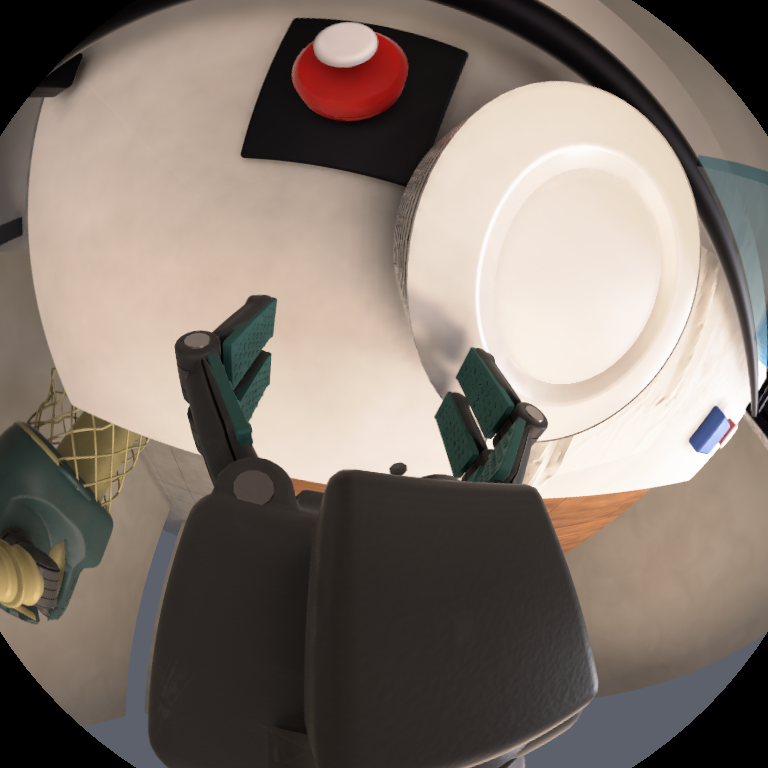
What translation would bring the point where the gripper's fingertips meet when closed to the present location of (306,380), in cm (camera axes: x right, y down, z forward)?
(-6.9, 0.3, 13.6)

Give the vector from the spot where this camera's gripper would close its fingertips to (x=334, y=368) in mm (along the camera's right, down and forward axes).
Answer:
(-39, -8, 129)

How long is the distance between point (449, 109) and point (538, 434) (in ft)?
0.745

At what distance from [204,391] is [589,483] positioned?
69.4 cm

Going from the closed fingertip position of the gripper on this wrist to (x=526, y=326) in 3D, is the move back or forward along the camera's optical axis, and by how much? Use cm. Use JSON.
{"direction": "forward", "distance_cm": 1.9}

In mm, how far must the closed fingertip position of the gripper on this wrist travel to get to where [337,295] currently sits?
113

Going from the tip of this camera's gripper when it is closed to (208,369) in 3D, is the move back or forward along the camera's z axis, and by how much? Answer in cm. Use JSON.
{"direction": "back", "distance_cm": 6.8}

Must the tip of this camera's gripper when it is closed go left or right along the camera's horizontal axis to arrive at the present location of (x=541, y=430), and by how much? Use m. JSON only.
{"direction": "right", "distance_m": 0.070}

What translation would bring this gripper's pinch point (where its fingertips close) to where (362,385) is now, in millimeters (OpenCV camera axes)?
(-13, 8, 143)

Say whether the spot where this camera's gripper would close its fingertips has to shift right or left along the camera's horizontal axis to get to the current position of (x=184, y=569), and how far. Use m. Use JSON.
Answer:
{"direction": "left", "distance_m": 0.022}

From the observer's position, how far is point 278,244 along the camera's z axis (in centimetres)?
19.0

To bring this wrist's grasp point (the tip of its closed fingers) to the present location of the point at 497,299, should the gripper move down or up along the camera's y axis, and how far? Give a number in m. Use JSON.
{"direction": "up", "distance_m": 0.041}

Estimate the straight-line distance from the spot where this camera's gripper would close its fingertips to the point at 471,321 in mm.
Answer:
62

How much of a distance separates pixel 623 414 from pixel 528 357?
0.354 metres

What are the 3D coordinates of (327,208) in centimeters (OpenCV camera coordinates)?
(-4.3, -13.3, 17.7)

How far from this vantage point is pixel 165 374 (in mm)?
256

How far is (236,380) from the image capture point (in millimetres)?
90

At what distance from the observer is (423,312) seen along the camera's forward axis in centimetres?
13.5

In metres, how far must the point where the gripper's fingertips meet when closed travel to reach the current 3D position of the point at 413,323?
0.034

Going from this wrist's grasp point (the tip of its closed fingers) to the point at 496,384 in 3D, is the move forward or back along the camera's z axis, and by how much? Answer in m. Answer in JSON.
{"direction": "back", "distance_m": 0.025}
